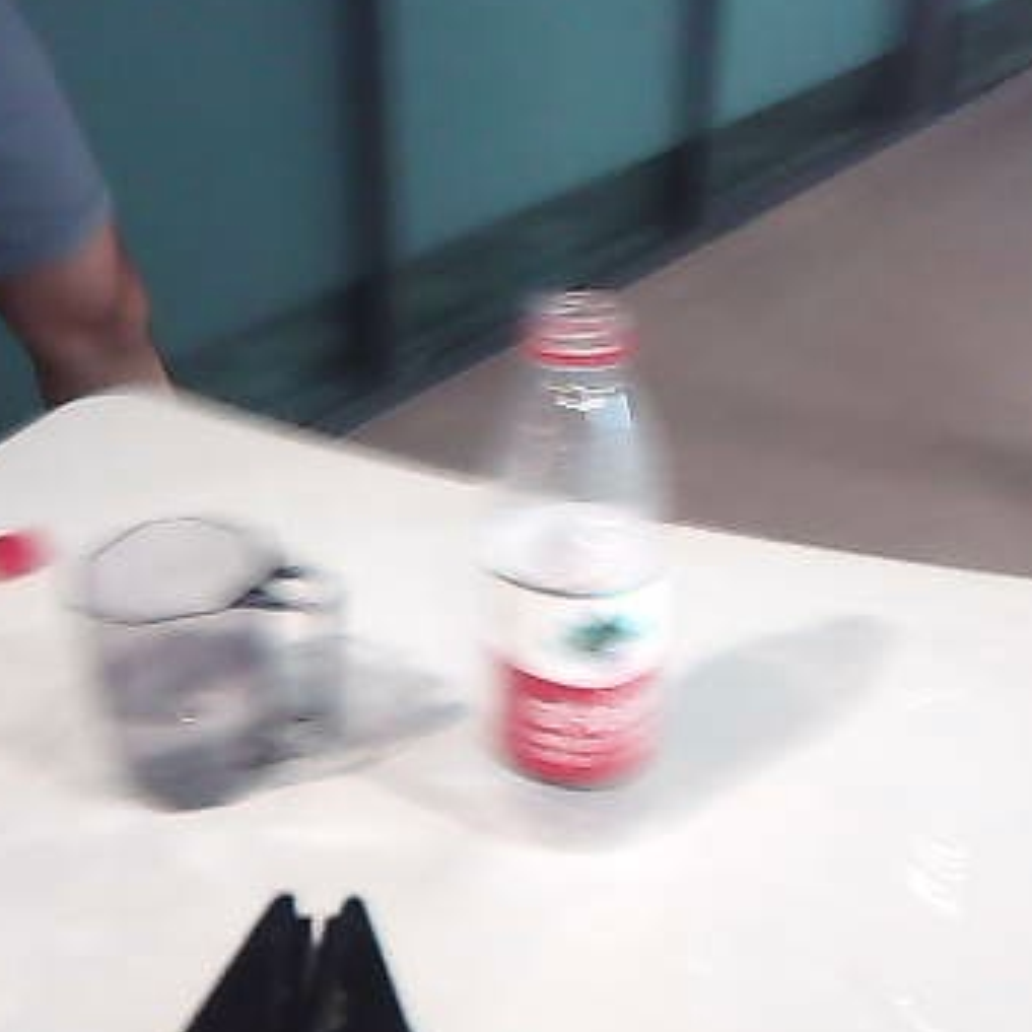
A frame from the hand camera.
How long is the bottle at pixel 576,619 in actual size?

7.5in end to end.

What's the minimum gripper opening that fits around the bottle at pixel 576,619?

Close to 2.5in.

